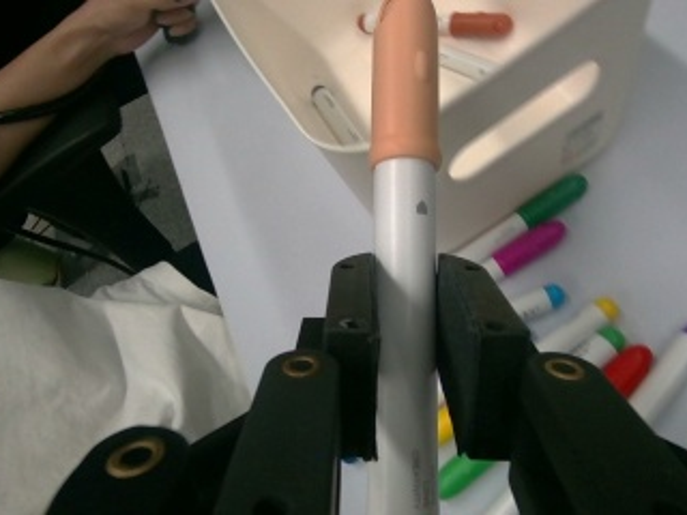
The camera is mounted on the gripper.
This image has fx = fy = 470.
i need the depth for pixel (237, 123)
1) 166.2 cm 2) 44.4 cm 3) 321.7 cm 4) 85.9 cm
2
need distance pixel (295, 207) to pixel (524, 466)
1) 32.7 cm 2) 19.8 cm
1
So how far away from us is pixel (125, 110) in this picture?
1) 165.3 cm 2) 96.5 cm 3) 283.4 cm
1
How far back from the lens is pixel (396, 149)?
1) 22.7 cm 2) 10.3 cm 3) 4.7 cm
2
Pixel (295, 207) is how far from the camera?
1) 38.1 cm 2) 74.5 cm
1
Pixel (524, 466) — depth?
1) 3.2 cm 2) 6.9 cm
2
